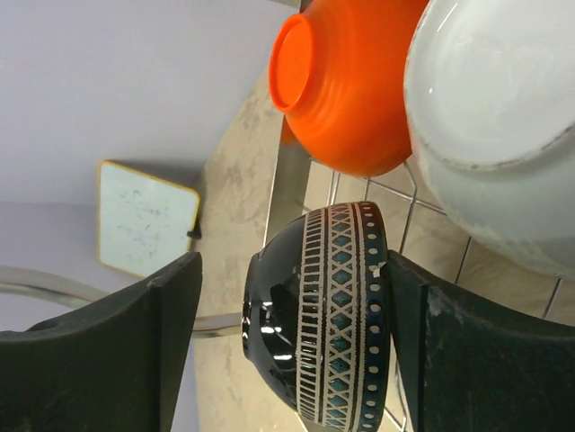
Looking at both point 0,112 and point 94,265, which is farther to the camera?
point 94,265

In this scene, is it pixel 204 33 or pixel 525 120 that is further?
pixel 204 33

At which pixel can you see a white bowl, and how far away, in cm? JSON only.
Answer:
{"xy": [494, 118], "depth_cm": 7.8}

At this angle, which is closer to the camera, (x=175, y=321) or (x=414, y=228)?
(x=175, y=321)

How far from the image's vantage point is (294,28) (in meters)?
0.177

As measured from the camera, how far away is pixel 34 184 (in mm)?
750

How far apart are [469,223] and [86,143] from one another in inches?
27.06

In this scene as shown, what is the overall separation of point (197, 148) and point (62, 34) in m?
0.300

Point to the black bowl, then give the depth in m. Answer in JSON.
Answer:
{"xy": [332, 315], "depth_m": 0.116}

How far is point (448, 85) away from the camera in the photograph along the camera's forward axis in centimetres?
8.8

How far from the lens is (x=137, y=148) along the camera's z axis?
662 mm

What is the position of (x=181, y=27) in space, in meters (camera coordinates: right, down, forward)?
(-0.130, -0.225, 0.407)

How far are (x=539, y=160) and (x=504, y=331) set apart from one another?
1.50 inches

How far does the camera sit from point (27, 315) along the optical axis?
0.769 meters

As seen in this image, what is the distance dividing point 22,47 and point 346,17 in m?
0.449

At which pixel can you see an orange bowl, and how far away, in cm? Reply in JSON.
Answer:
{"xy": [350, 81], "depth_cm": 16.2}

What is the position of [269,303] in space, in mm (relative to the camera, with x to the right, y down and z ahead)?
(-9, 30, 128)

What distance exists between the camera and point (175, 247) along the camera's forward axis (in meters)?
0.805

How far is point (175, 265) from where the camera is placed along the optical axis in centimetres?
12.4

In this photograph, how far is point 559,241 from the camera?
0.088 m
